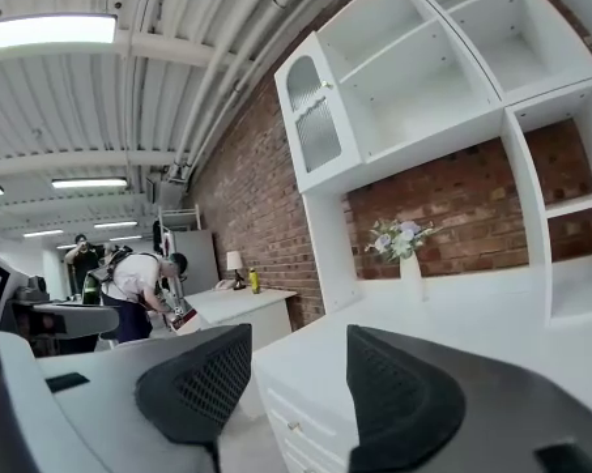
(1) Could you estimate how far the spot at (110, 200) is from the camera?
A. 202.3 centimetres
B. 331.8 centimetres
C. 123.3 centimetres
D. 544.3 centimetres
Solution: B.
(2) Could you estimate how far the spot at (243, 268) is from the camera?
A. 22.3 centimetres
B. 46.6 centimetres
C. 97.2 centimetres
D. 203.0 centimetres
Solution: D.
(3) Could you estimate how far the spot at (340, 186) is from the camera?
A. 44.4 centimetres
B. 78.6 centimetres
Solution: B.
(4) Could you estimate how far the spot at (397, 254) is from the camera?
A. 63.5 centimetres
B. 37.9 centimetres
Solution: A.
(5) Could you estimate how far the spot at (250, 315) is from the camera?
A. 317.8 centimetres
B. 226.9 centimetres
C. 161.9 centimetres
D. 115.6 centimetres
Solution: D.
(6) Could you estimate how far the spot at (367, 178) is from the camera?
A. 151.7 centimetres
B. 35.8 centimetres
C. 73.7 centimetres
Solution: C.
